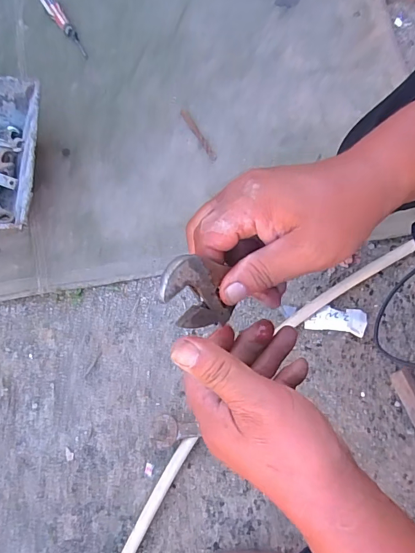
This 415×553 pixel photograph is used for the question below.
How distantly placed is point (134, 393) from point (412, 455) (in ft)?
1.67

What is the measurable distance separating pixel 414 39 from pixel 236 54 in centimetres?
42.2

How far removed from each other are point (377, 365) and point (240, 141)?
0.53 m

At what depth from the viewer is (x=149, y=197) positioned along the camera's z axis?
0.81m

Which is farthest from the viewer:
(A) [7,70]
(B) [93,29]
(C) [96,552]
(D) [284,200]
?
(B) [93,29]

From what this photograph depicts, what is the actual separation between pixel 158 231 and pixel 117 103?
0.929 ft

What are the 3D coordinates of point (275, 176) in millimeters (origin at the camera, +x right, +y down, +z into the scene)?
(40, -57, 239)

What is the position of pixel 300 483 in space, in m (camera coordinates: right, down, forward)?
(0.050, 0.113, 0.199)

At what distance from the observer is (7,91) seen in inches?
30.85

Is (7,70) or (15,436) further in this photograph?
(7,70)

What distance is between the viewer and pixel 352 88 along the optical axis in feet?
2.87

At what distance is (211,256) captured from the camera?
0.836ft

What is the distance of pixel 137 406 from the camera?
0.69 meters

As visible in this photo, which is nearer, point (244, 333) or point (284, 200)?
point (284, 200)

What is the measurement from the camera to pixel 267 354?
288mm

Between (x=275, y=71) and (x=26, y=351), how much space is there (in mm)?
778

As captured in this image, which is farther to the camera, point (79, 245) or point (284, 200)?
point (79, 245)

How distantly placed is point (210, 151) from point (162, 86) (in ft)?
0.57

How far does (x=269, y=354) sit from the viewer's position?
0.29m

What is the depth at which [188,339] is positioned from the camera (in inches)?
8.61

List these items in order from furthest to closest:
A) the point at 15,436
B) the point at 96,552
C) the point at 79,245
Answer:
the point at 79,245 → the point at 15,436 → the point at 96,552

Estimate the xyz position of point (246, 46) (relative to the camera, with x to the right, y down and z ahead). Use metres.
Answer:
(0.086, -0.494, 0.928)

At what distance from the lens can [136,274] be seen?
76.2cm
